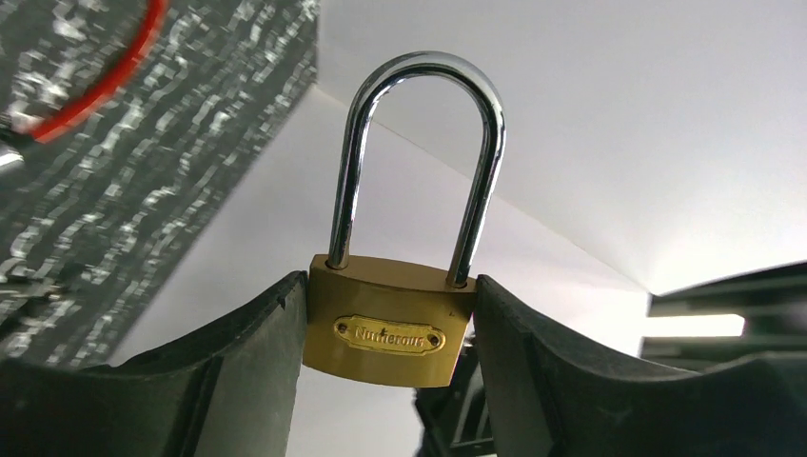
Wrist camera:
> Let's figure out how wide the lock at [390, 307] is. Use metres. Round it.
0.05 m
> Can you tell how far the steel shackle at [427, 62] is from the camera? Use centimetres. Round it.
11 cm
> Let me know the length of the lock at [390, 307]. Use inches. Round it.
4 in
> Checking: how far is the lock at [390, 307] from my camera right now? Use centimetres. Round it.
13 cm
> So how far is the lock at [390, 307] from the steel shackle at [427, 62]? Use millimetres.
74 mm
